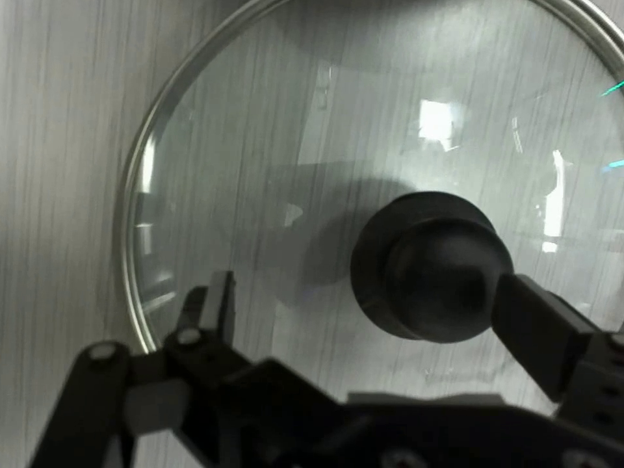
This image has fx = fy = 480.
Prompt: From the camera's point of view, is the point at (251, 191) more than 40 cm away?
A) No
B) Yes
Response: A

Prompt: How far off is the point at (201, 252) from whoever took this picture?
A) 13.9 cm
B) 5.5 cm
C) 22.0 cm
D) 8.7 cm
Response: C

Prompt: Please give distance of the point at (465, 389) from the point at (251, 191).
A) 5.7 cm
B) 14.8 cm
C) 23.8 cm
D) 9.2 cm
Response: B

